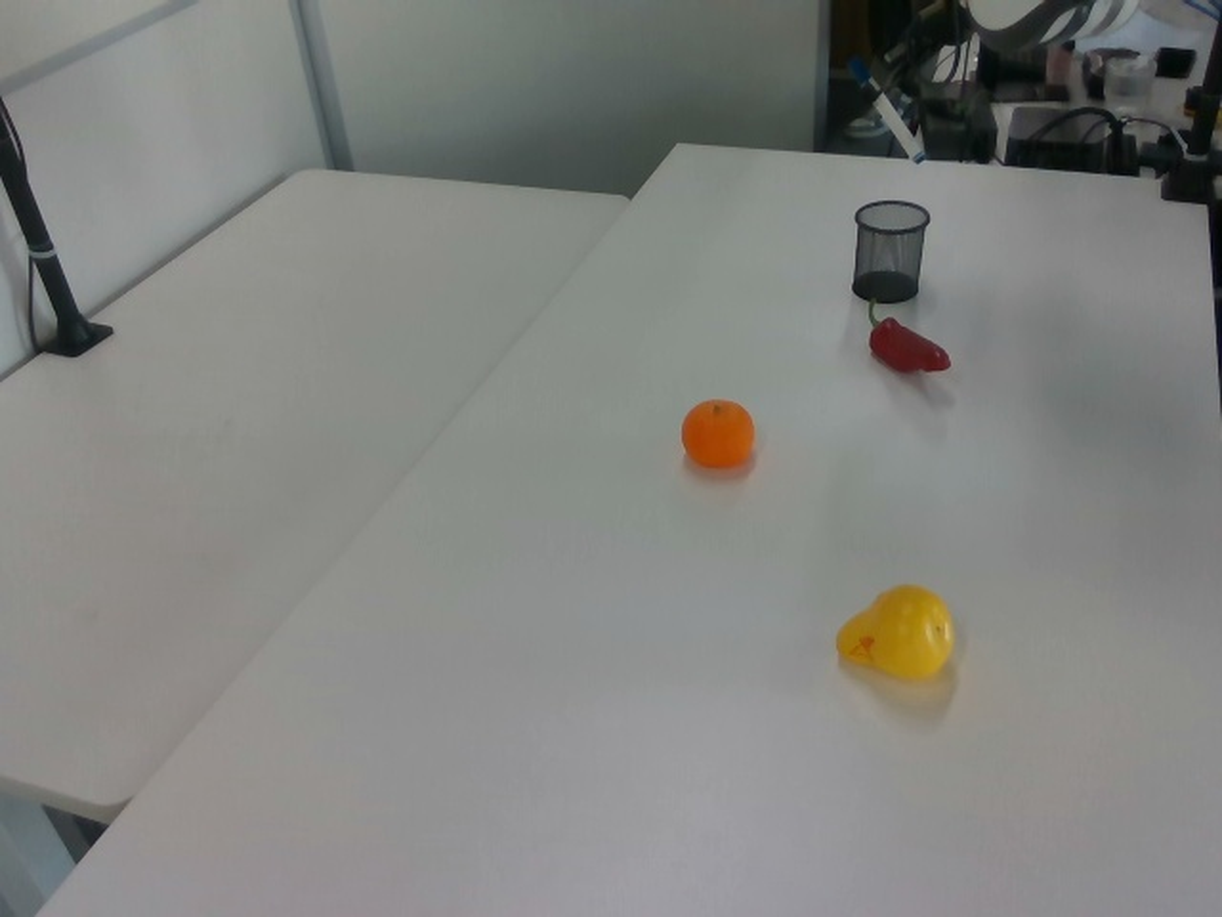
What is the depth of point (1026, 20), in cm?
102.9
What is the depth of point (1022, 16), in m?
1.029
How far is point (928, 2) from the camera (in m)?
1.214
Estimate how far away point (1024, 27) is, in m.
1.036
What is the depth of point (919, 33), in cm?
123.6
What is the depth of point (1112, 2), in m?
1.064
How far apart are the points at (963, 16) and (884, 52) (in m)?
0.088
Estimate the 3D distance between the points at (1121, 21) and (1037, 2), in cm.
13.5
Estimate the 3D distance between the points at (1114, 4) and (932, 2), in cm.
19.9
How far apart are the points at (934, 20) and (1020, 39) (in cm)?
19.1
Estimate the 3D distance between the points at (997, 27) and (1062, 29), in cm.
6.0
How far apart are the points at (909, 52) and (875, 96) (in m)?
0.097
